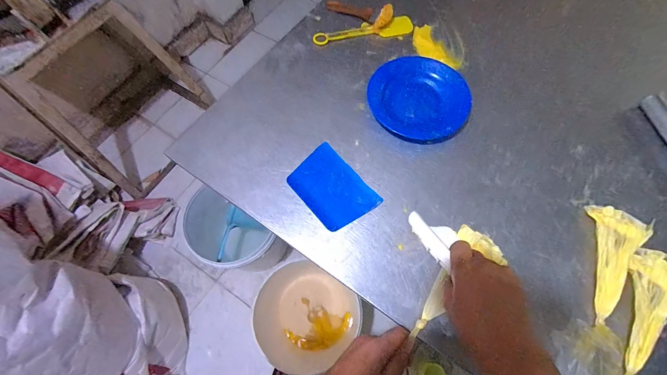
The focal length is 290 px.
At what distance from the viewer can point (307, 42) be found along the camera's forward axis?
1.841ft

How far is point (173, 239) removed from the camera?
1.28 metres

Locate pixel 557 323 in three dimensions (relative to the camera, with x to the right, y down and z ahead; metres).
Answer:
(0.278, 0.168, 0.364)

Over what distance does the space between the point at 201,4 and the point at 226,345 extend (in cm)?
169.0

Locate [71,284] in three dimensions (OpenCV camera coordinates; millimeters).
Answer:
(-626, 232, 703)

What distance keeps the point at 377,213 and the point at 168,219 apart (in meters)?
1.14

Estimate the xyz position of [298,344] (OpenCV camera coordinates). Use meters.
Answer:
(-0.133, 0.595, 1.114)

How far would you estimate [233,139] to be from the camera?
1.548 ft

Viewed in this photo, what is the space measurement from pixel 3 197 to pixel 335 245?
1296mm

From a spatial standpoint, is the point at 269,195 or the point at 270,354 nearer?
the point at 269,195

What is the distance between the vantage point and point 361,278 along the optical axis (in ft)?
1.31

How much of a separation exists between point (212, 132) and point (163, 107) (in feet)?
4.01

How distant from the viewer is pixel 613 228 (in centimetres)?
40.6

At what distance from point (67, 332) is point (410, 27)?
998 millimetres

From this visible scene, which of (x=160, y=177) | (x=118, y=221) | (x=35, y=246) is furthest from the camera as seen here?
(x=160, y=177)

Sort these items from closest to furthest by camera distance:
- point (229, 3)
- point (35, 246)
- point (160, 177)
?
point (35, 246) → point (160, 177) → point (229, 3)

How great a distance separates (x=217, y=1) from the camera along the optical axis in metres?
1.60

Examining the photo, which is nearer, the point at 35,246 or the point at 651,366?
the point at 651,366

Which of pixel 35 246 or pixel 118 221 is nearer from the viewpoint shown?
pixel 35 246

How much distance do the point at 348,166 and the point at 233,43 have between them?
1683 millimetres

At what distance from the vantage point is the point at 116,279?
953 millimetres

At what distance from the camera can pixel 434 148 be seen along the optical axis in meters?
0.47

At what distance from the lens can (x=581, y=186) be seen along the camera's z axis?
17.38 inches
